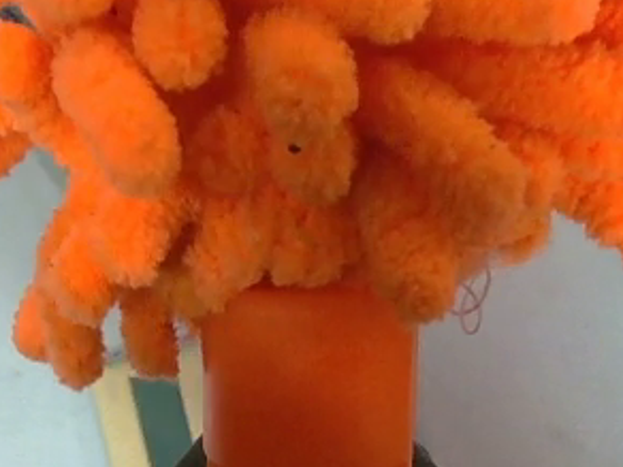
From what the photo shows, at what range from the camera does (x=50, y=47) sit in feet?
0.257

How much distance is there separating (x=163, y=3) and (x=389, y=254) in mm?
28

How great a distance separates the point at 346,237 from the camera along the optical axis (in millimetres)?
80

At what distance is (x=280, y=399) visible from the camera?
0.086 m

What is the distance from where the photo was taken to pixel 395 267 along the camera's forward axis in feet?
0.249

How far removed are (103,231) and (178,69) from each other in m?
0.016

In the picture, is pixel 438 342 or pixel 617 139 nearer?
pixel 617 139

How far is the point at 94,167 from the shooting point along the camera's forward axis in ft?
0.263

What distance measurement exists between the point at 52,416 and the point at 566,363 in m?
0.309

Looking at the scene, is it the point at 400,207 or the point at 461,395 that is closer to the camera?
the point at 400,207

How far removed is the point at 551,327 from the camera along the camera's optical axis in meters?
0.515

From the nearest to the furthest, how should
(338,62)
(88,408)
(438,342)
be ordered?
(338,62) → (88,408) → (438,342)

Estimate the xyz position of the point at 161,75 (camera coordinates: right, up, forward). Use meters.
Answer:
(-0.012, 0.013, 0.072)

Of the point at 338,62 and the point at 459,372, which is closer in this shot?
the point at 338,62

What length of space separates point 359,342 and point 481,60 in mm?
29

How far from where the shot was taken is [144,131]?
0.071 m

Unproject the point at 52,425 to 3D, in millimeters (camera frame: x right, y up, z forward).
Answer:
(-118, -87, 378)

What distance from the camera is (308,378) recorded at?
8.5 cm

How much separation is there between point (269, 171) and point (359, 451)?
1.24 inches

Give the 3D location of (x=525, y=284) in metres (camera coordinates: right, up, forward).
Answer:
(0.130, -0.031, 0.511)

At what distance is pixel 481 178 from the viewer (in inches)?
2.80

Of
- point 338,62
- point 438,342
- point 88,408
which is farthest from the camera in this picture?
point 438,342
